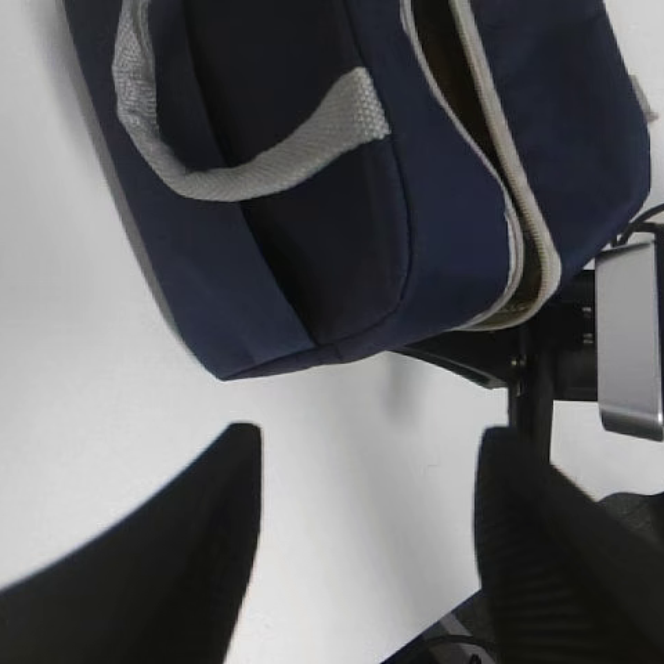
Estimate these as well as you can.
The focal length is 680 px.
- Please say distance from gripper finger tip until the bag at column 419, row 118.
(A) 5 cm
(B) 2 cm
(C) 12 cm
- C
